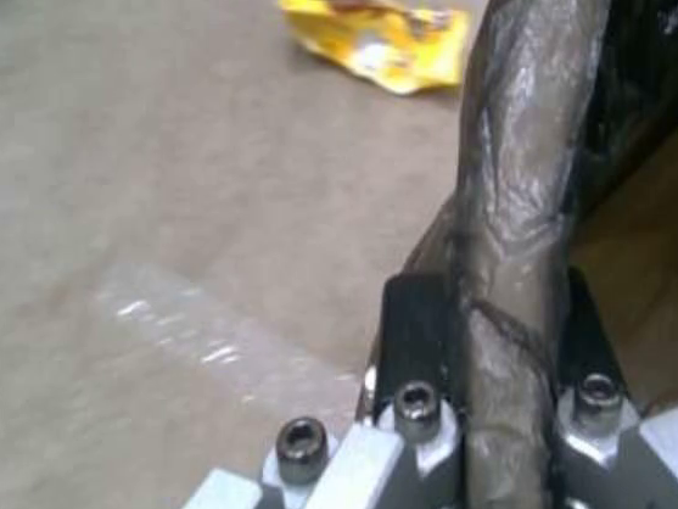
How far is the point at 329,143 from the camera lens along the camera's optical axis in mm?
563

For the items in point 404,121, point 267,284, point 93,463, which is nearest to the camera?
point 93,463

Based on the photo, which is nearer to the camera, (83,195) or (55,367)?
(55,367)

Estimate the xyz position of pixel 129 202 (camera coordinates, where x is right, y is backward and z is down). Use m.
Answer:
(-0.173, -0.527, -0.033)

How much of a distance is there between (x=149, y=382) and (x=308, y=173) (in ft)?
0.636

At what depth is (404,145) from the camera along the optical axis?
1.840 ft

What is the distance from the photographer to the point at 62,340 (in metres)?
0.451

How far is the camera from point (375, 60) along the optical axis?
58.6 cm

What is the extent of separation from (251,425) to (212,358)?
51 mm

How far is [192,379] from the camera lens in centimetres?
44.1

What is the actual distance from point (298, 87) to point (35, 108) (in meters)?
0.238

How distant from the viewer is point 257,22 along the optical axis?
644 mm

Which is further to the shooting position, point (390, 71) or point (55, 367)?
point (390, 71)

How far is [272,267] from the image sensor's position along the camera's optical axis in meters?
0.493

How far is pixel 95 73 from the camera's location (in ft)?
1.980

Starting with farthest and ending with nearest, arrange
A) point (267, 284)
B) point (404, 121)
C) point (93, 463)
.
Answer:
point (404, 121) > point (267, 284) > point (93, 463)

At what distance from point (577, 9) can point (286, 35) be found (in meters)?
0.535

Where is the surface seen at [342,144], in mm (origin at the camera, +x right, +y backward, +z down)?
(5, -562, -78)

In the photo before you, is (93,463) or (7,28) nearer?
(93,463)

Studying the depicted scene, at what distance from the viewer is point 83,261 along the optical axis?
494 mm

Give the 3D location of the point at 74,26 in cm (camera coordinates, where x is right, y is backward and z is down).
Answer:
(-26.3, -63.4, -17.3)

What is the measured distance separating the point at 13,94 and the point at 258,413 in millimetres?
348

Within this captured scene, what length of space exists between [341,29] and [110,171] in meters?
0.234
